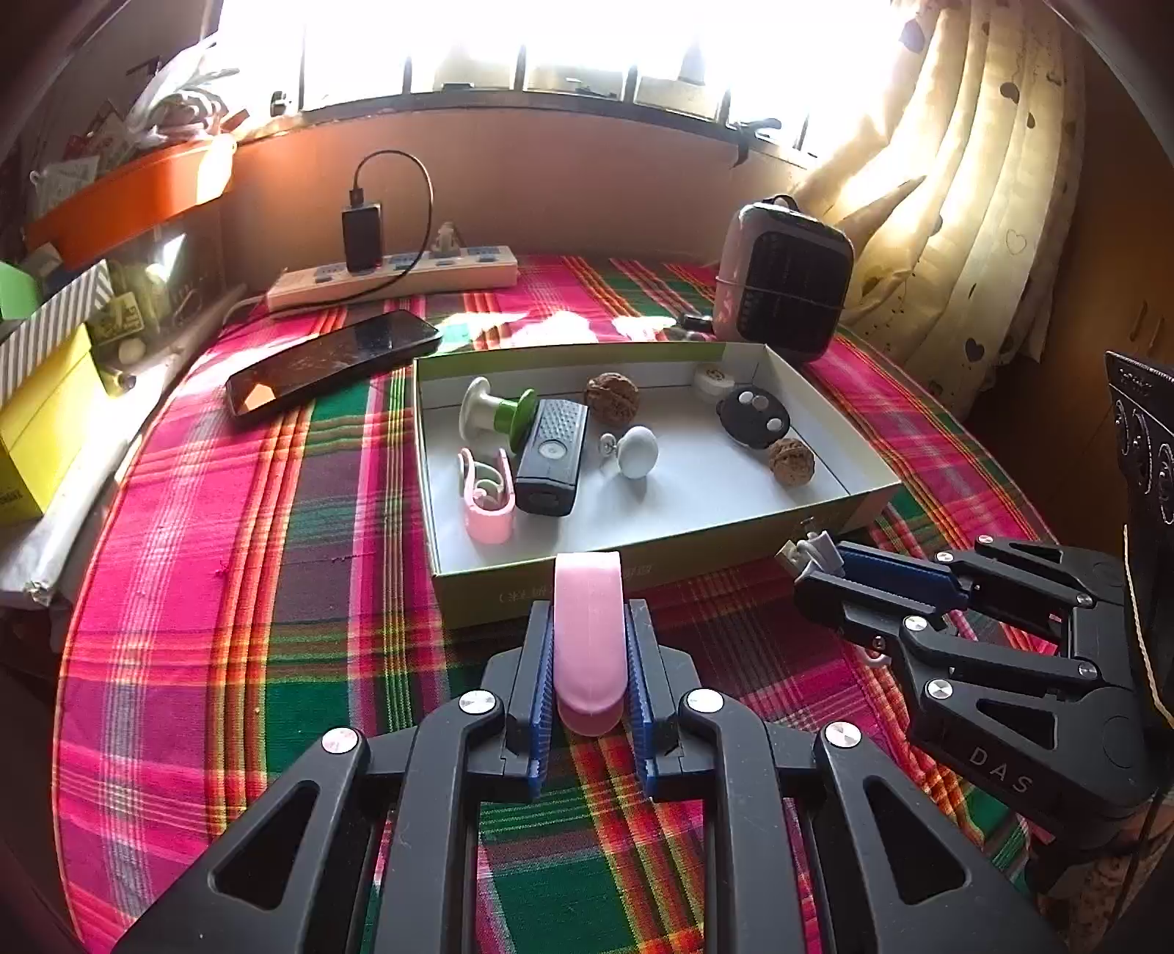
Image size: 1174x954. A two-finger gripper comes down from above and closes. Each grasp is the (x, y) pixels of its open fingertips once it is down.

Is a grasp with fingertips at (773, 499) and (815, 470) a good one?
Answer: Yes

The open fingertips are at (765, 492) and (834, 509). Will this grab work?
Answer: No

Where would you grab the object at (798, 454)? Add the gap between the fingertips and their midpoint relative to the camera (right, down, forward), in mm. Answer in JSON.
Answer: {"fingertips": [[743, 459], [825, 489]], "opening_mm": 54, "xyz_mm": [116, -15, 246]}

